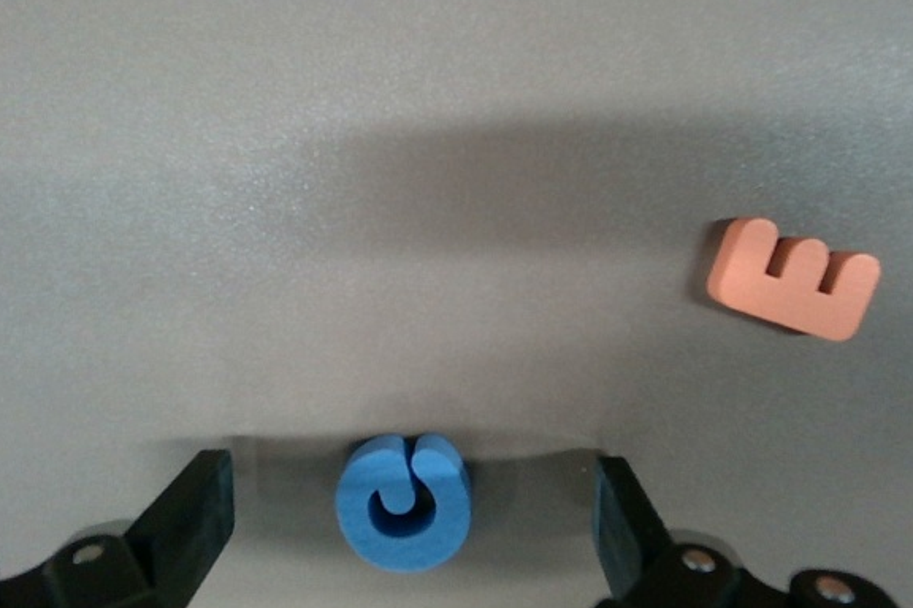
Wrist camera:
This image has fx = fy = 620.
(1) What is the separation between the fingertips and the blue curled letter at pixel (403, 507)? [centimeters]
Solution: 1.9 cm
